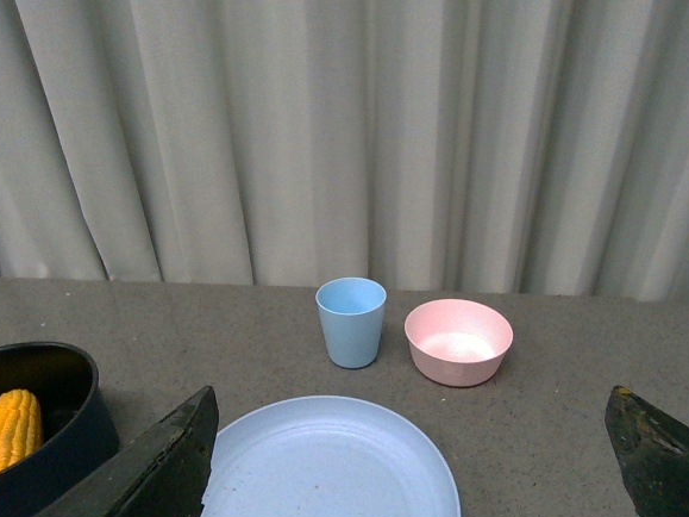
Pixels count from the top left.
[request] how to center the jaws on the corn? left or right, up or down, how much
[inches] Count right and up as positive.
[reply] -12.3, -9.4
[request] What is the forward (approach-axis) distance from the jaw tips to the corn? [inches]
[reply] 8.3
